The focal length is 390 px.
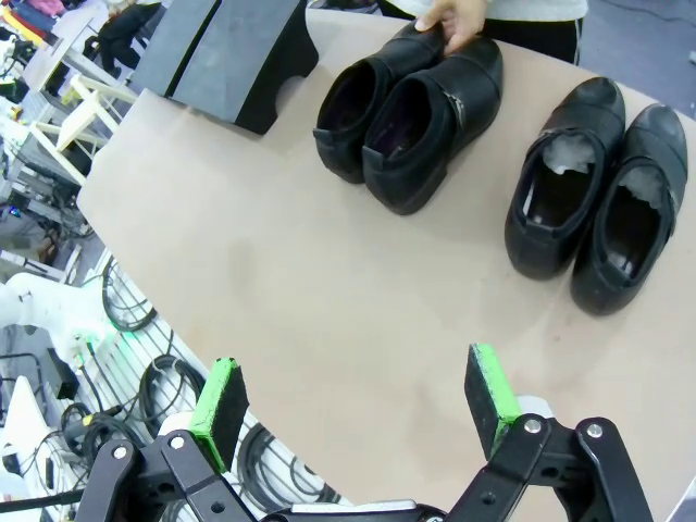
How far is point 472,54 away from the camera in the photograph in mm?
421

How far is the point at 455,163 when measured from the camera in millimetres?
440

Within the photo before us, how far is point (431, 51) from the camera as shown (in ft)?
1.403

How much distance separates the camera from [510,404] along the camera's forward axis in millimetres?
97

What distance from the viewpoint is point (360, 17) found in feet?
1.879

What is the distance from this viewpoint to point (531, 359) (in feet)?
1.154

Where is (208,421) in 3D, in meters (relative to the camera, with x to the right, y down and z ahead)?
(-0.039, 0.041, 0.098)

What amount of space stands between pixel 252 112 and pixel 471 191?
0.330 m

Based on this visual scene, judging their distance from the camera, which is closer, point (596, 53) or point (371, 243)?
point (371, 243)

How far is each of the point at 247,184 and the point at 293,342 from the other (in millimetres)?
246

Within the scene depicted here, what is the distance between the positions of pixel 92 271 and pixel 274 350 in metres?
0.723

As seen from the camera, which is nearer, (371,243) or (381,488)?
(381,488)

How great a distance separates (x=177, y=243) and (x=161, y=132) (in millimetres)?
283

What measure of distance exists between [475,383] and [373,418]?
0.300 meters

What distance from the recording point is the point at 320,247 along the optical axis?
0.477m

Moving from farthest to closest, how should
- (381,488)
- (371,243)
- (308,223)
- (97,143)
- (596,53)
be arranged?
(97,143), (596,53), (308,223), (371,243), (381,488)

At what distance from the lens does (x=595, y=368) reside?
12.75 inches

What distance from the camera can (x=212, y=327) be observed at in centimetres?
50.7

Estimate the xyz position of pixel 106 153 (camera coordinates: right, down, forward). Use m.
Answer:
(-0.575, -0.276, 0.779)

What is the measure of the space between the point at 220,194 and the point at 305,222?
0.557 feet

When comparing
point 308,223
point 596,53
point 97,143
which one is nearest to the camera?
point 308,223

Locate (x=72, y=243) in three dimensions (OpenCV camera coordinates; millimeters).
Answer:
(-2032, -204, 2387)

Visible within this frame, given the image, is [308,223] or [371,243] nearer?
[371,243]
